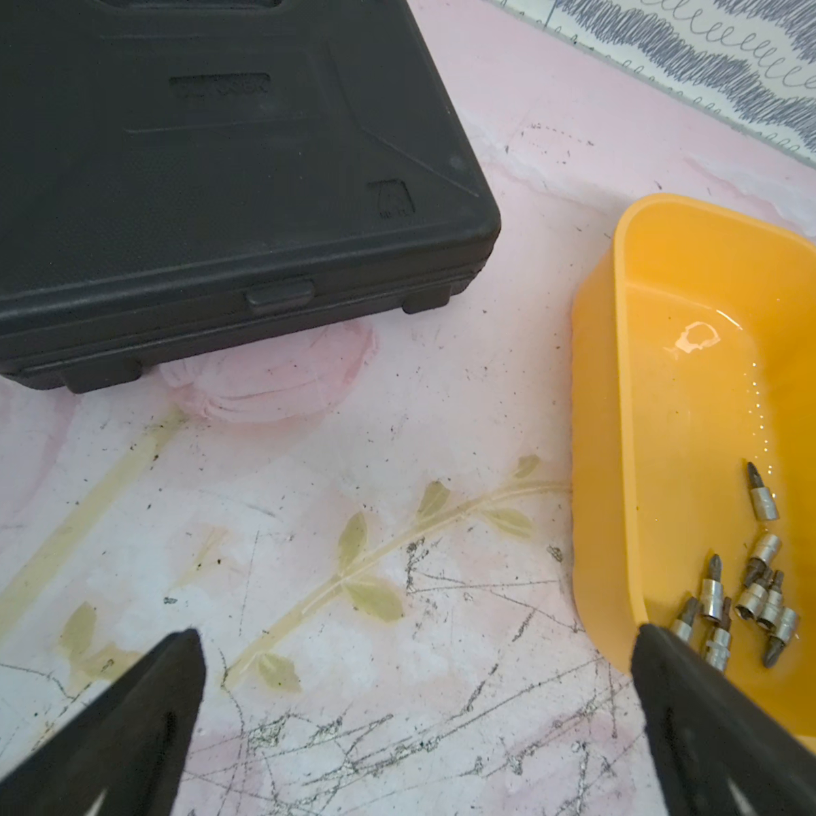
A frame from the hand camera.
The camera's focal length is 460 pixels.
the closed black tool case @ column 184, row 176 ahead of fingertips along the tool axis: 0.14 m
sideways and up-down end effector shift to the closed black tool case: Left: 0.10 m / up: 0.08 m
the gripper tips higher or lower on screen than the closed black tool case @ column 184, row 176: Lower
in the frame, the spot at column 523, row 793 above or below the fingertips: Below
